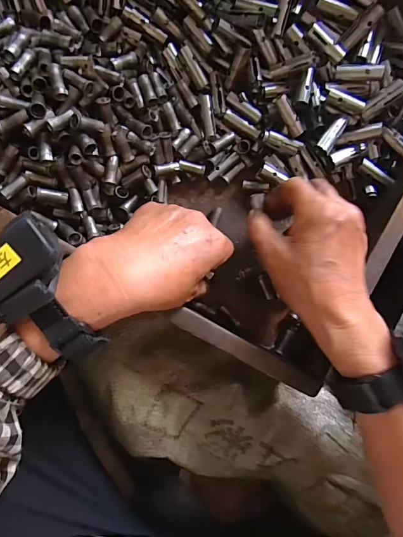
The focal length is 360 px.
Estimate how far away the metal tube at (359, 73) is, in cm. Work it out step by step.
Endpoints: (334, 73), (385, 72)
True size ≈ 4.2 cm
Size in pixels = √((385 - 334)² + (73 - 72)²) = 51 px
Distance from the camera = focal length · true size / size in pixels = 360 · 4.2 / 51 = 29.6 cm
